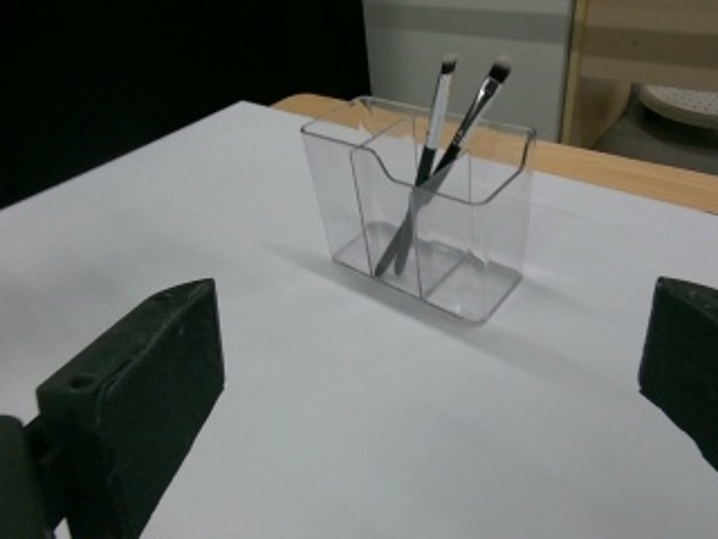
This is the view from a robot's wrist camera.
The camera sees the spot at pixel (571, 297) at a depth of 11.5 in.
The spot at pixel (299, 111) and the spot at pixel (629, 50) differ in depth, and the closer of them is the spot at pixel (299, 111).
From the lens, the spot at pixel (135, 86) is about 51.6 in away.
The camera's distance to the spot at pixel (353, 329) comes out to 11.8 in.
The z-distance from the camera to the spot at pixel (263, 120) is 23.4 in.
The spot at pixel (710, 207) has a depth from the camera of 14.5 in.
